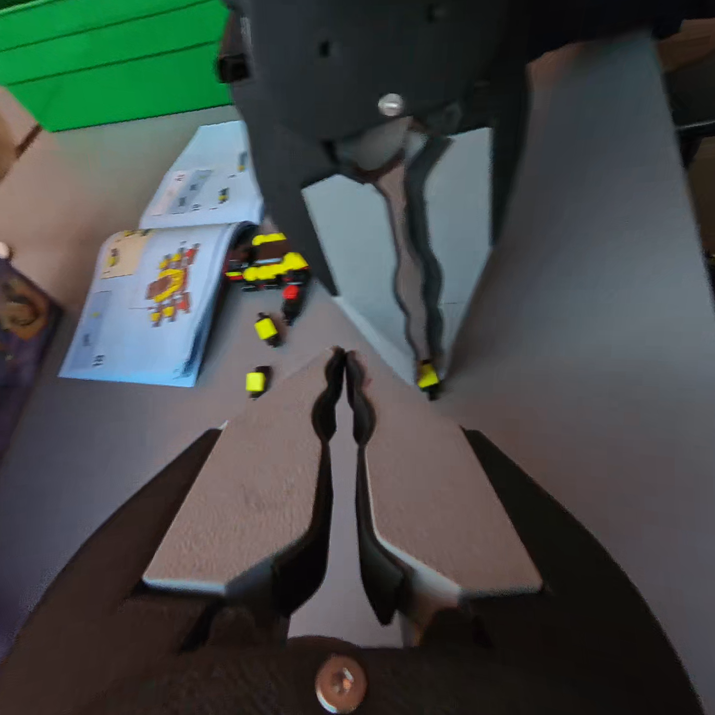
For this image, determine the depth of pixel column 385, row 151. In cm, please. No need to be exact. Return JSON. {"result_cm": 17}
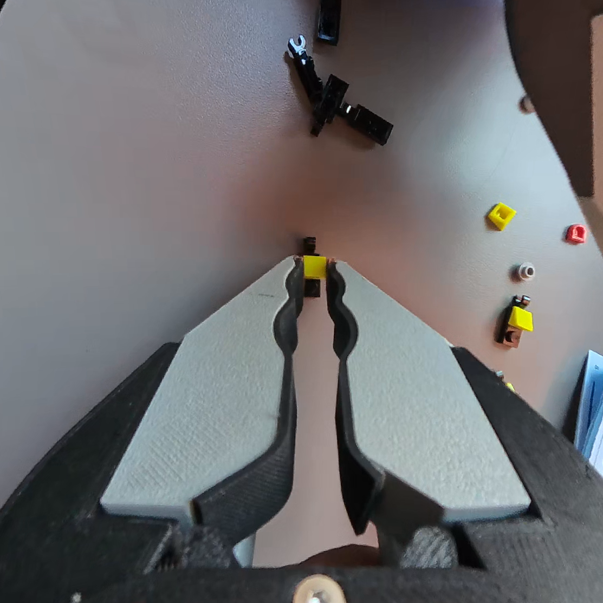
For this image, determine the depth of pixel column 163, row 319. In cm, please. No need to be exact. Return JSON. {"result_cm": 15}
